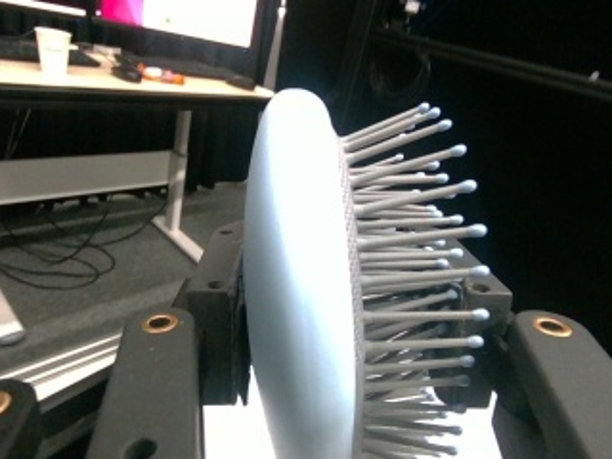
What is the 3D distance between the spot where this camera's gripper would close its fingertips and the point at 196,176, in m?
2.24

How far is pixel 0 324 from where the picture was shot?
45.37 inches

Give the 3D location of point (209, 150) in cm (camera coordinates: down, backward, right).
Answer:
(-42.7, -221.8, -52.1)

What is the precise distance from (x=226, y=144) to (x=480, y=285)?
2.31 metres

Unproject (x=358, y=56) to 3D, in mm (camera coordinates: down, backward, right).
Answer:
(-558, -1341, 168)

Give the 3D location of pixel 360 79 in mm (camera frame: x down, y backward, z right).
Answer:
(-500, -1387, 180)

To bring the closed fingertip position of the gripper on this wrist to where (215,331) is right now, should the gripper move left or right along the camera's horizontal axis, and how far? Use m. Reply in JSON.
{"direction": "left", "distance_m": 0.023}

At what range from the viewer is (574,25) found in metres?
1.05

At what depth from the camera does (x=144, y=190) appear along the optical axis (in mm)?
2061

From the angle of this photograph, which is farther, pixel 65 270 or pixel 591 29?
pixel 65 270

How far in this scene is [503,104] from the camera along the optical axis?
1168 mm

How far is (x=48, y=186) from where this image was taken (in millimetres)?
1399

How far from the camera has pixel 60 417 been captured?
6.2 cm

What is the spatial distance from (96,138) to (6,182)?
343 millimetres

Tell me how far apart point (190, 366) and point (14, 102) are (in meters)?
0.92

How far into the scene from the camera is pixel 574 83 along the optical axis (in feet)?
3.41

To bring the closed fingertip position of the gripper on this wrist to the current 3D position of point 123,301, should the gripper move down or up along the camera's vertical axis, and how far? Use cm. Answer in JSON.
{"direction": "down", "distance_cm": 23.9}

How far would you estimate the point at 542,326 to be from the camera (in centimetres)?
7.4

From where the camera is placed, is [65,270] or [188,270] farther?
[188,270]

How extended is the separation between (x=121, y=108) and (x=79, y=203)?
3.802 feet

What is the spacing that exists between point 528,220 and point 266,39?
4.538 ft

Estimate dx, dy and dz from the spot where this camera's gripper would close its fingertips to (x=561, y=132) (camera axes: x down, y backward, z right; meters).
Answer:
(-0.257, -0.974, 0.653)

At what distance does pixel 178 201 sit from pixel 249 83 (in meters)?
0.65

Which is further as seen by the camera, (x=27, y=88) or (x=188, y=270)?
(x=188, y=270)

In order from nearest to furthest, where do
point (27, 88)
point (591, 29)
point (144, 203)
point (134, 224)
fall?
point (27, 88) < point (591, 29) < point (134, 224) < point (144, 203)

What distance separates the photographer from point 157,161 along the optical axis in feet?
5.47

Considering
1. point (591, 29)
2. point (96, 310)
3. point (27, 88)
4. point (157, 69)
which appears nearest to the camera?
point (27, 88)
